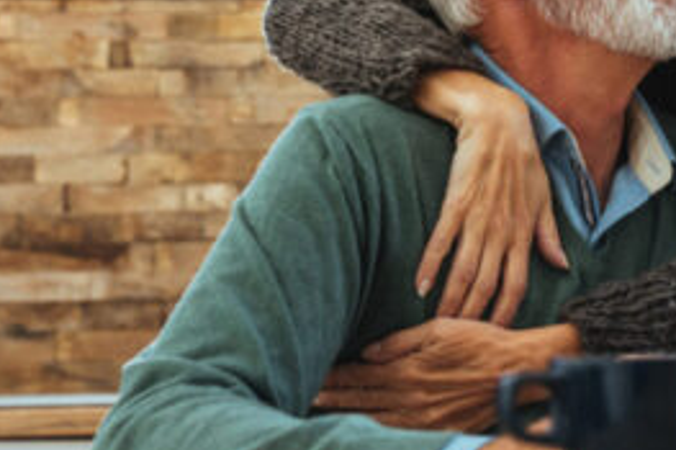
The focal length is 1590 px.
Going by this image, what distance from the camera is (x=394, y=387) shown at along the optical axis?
123 centimetres

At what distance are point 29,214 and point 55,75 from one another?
31 cm

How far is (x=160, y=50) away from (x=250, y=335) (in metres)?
2.47

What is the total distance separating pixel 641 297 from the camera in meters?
1.17

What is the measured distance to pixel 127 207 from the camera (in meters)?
3.49

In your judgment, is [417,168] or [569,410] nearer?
[569,410]

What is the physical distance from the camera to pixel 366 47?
1.38m

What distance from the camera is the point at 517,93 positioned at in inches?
53.8

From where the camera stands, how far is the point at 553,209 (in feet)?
4.38

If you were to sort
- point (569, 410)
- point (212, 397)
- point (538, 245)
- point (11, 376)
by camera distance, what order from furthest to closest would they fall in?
point (11, 376)
point (538, 245)
point (212, 397)
point (569, 410)

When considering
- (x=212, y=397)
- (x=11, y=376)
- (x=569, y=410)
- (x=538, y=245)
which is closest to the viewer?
(x=569, y=410)

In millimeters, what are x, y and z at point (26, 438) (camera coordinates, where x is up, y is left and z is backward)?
(-351, 512, -2708)

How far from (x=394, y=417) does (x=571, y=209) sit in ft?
0.79

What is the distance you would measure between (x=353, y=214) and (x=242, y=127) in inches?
90.1

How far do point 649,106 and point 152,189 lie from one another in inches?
83.1

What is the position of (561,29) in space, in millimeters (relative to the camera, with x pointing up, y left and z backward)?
(178, -204, -1429)

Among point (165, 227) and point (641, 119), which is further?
point (165, 227)

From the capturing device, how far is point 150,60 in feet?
11.5

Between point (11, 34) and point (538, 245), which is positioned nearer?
point (538, 245)

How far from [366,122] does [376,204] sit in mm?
84

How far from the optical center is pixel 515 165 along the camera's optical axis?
1.25 metres

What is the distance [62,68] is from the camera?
351 cm

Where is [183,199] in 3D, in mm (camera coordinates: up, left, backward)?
(57, 333, -3488)
